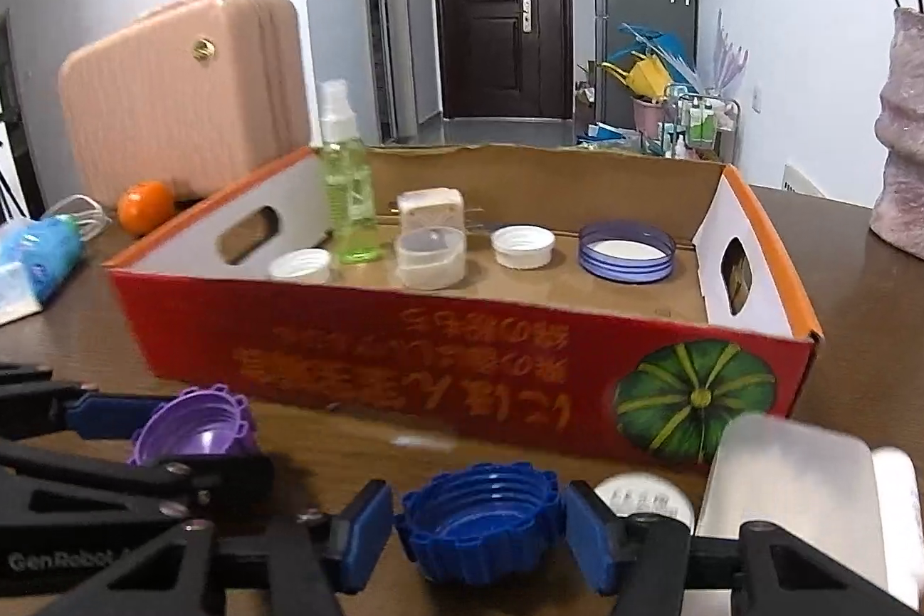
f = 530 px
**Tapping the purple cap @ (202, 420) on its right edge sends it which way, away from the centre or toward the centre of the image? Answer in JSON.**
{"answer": "away from the centre"}

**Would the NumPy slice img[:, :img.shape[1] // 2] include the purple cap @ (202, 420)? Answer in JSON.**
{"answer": "yes"}

